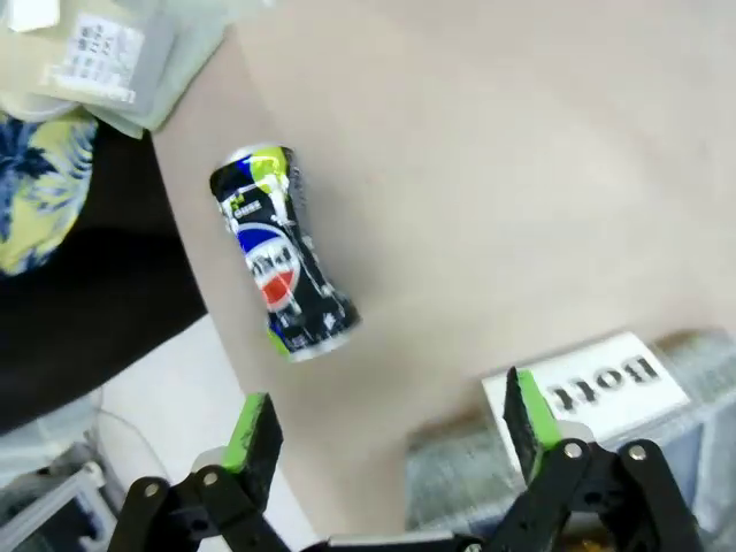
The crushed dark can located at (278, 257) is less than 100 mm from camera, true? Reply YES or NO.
NO
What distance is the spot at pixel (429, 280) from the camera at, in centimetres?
25.4 cm
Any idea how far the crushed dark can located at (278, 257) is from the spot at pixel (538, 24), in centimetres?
22.8 cm
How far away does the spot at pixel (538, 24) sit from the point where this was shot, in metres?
0.227 m
